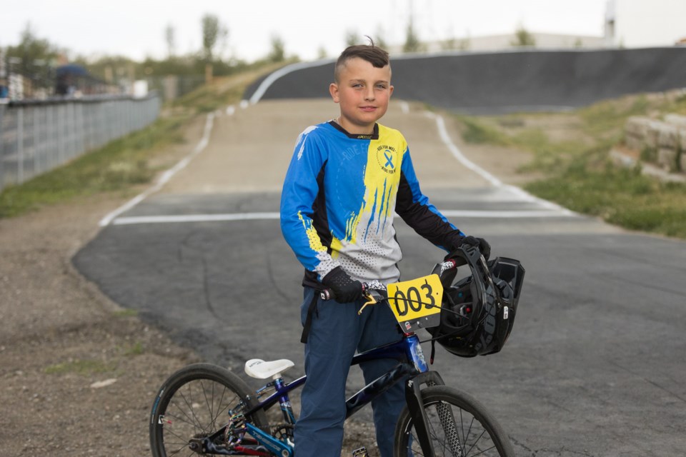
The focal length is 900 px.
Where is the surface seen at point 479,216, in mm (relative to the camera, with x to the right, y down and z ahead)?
(2004, -183, 13156)

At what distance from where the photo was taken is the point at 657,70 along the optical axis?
3559 centimetres

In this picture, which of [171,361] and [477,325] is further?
[171,361]

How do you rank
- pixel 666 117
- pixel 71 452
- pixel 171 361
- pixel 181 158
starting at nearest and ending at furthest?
1. pixel 71 452
2. pixel 171 361
3. pixel 666 117
4. pixel 181 158

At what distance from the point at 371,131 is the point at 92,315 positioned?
4842 mm

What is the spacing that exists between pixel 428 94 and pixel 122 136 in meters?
12.5

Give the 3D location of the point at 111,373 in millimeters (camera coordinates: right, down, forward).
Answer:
(-1583, 991, 6152)

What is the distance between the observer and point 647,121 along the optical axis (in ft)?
55.6

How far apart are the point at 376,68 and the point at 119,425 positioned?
9.26ft

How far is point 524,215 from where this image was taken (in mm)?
13320

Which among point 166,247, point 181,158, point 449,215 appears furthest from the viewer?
point 181,158

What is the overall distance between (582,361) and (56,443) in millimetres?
3375

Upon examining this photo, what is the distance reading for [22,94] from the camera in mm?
28609

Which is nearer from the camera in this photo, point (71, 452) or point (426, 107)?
point (71, 452)

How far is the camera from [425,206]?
378 centimetres

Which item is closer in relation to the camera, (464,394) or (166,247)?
(464,394)

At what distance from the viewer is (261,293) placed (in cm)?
843

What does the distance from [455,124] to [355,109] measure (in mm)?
23608

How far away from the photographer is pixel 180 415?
5.19 m

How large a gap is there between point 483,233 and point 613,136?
49.9 feet

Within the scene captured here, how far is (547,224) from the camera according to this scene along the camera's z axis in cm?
1243

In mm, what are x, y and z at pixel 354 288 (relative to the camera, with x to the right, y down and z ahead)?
(42, 215, 3191)

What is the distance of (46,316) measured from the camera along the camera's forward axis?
7.76 m
